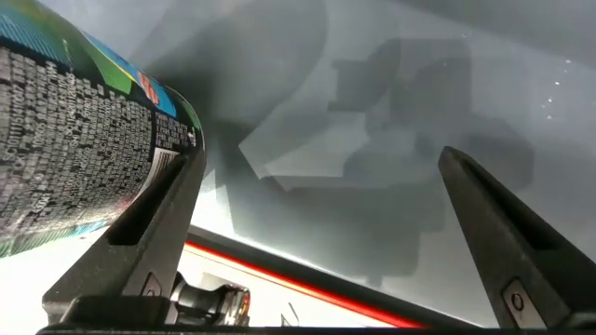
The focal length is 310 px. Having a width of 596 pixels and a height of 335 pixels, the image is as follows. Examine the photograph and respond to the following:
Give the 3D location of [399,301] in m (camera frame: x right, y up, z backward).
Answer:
(0.049, -0.063, -0.143)

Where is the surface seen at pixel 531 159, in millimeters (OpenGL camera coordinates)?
(114, 5, -146)

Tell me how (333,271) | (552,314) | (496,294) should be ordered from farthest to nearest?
(333,271)
(496,294)
(552,314)

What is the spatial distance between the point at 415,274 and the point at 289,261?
0.060 m

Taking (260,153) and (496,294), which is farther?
(260,153)

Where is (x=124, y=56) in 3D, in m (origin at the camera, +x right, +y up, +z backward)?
(-0.089, 0.059, -0.156)

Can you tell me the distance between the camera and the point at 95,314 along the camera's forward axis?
0.059m

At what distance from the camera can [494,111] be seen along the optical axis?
0.484 ft

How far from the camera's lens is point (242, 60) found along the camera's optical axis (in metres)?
0.150

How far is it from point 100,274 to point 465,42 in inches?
6.90

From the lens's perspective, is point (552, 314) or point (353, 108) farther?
point (353, 108)

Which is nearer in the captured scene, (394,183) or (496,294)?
(496,294)

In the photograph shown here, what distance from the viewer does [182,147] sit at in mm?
119

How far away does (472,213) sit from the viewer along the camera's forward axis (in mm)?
100

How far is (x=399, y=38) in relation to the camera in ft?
0.492

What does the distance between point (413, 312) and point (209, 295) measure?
10.0 cm

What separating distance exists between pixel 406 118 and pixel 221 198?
0.098 metres

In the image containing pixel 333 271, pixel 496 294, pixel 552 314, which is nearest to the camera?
pixel 552 314

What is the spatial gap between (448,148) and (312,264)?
7.9 centimetres

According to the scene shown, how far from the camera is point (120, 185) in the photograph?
3.66 inches

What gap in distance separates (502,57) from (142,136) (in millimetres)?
167

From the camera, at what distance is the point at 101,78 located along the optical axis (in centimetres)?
8.2

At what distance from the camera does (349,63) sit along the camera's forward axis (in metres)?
0.149
